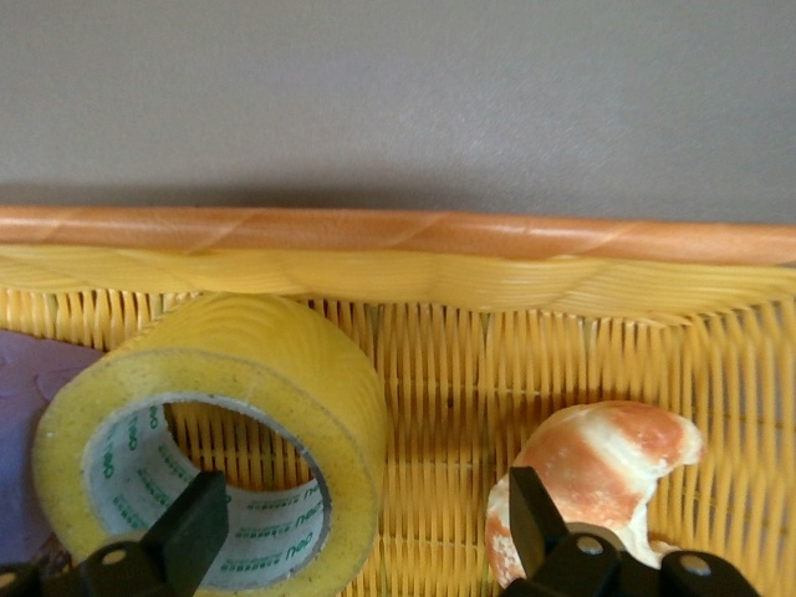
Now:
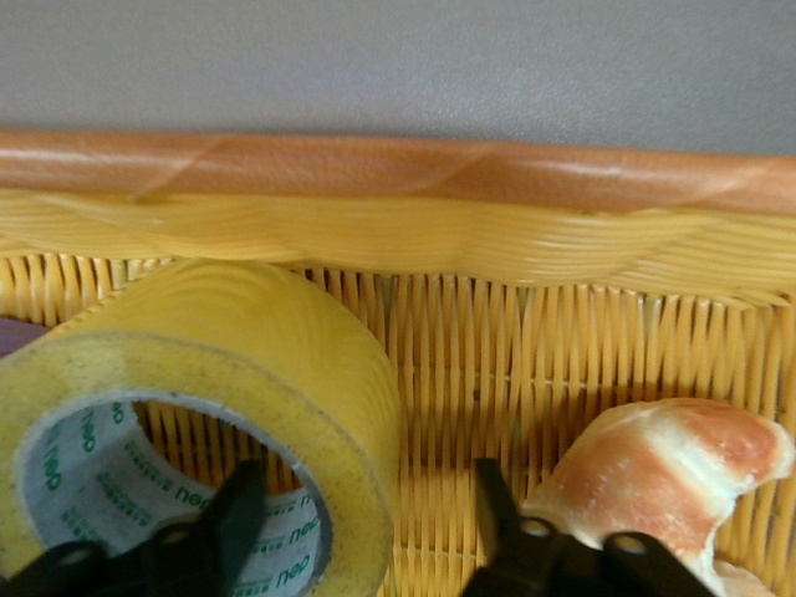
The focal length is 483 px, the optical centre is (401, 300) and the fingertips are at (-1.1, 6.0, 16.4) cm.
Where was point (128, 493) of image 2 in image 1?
[161, 486]
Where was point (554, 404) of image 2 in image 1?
[514, 409]
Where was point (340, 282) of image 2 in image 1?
[336, 310]
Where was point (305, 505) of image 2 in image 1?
[308, 497]
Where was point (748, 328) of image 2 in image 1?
[666, 343]
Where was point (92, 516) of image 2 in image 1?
[135, 503]
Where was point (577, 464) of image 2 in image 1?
[530, 455]
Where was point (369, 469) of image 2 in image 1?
[359, 453]
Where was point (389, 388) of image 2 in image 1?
[377, 395]
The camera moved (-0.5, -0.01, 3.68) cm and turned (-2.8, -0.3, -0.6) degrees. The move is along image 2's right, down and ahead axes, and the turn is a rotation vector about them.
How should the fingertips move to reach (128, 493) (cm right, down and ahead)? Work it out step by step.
Match in image 1: (161, 486)
Lens distortion: small
Corrected for the turn = (161, 486) rotated by (2.8, 0.3, 0.6) degrees = (166, 457)
Shift in x = 166 - 128 = 38 px
Pixels from centre = 166 - 401 = -235 px
Depth = (focal length * move right - pixels from centre * move ahead) / shift = (483 * (-0.5) - (-235) * 3.68) / 38 = (-241.5 - (-864.8)) / 38 = 623.3 / 38 = 16.4 cm
Right of the camera = (x - centre x) * depth / focal length = (128 - 401) * 16.4 / 483 = -9.3 cm
Down from the camera = (y - centre y) * depth / focal length = (493 - 300) * 16.4 / 483 = 6.6 cm
Offset = (right, down, depth) - fingertips = (-9.3, 6.6, 16.4) - (-1.1, 6.0, 16.4) = (-8.2, 0.6, 0.0) cm
Between the fingers? no
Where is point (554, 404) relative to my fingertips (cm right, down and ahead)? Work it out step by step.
Match in image 1: (514, 409)
Lens distortion: small
Corrected for the turn = (514, 409) rotated by (2.8, 0.3, 0.6) degrees = (515, 386)
Shift in x = 515 - 554 = -39 px
Pixels from centre = 515 - 401 = 114 px
Depth = (focal length * move right - pixels from centre * move ahead) / shift = (483 * (-0.5) - 114 * 3.68) / (-39) = (-241.5 - 419.52) / (-39) = -661.02 / (-39) = 16.9 cm
Right of the camera = (x - centre x) * depth / focal length = (554 - 401) * 16.9 / 483 = 5.4 cm
Down from the camera = (y - centre y) * depth / focal length = (404 - 300) * 16.9 / 483 = 3.6 cm
Offset = (right, down, depth) - fingertips = (5.4, 3.6, 16.9) - (-1.1, 6.0, 16.4) = (6.5, -2.4, 0.5) cm
Between the fingers? no
